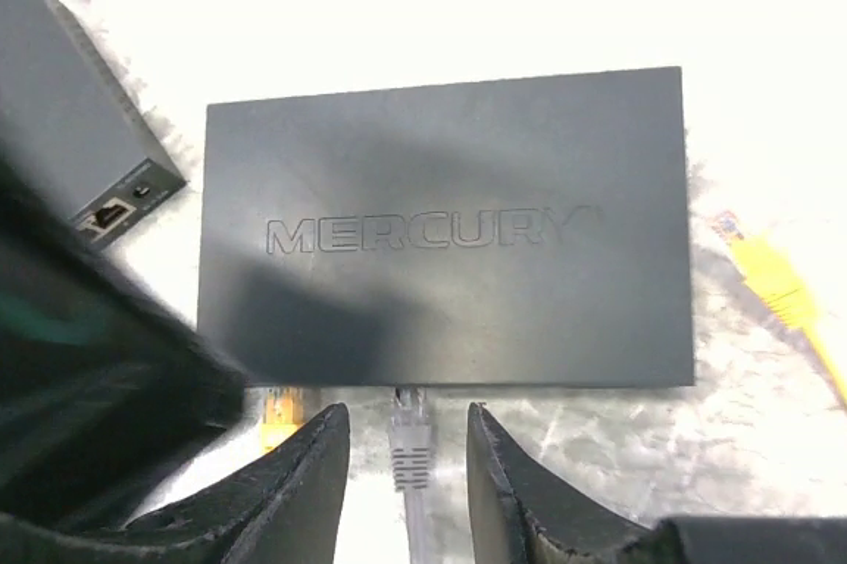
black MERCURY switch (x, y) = [444, 226]
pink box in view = no
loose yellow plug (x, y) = [760, 270]
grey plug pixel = [411, 432]
